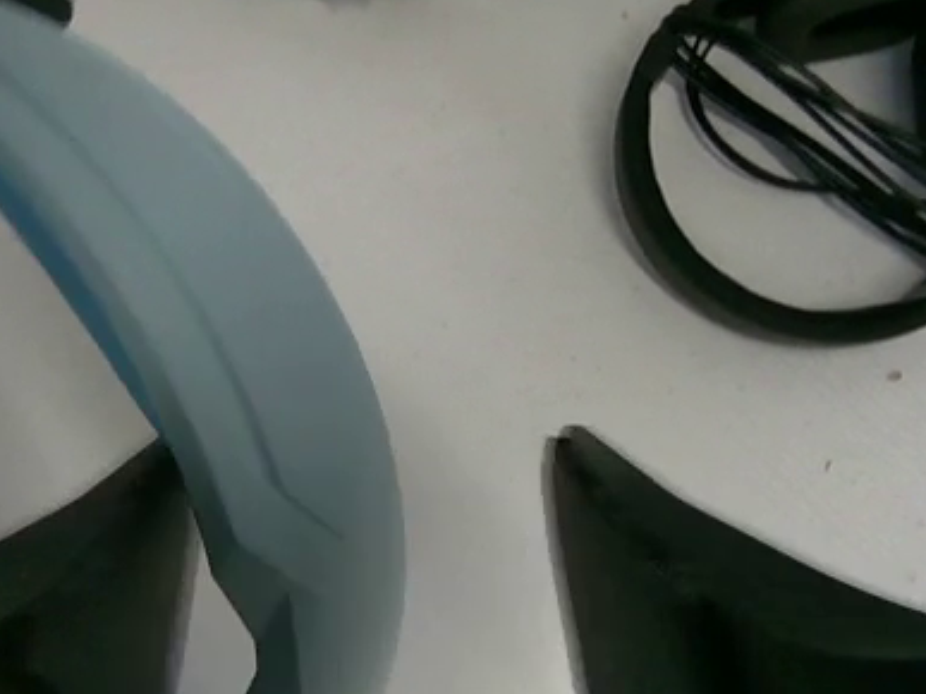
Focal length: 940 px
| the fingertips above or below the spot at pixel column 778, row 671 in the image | above |
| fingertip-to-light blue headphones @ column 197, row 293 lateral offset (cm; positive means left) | 2.1 |
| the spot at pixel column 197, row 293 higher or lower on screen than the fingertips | higher |
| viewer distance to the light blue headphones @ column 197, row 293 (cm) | 11.6 |
